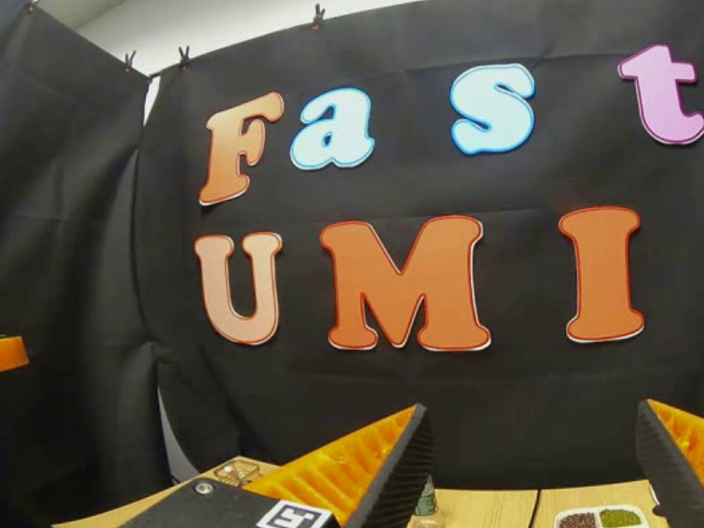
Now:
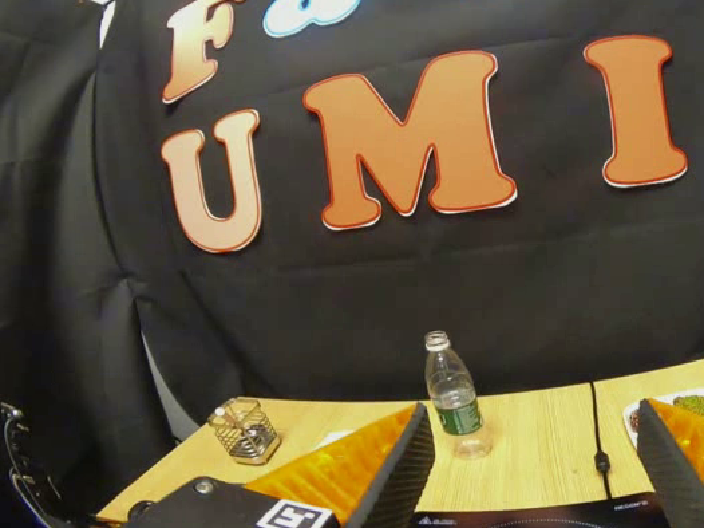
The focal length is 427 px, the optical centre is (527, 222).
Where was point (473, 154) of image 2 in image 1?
[456, 306]
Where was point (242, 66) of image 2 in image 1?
[270, 189]
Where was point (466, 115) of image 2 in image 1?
[453, 274]
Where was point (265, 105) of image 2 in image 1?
[287, 232]
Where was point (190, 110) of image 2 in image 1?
[223, 217]
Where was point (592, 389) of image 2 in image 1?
[538, 494]
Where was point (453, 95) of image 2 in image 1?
[443, 255]
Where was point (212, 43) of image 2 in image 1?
[245, 158]
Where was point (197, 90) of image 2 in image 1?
[230, 201]
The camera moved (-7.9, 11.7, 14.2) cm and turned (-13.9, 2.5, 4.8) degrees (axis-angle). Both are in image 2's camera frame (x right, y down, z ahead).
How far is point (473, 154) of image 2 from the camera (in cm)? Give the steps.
Match in image 1: (456, 306)
Lens distortion: too large to triangulate
Estimated depth ≈ 70.3 cm
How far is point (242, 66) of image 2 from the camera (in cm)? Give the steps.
Match in image 1: (270, 189)
Lens distortion: too large to triangulate
Estimated depth ≈ 65.8 cm
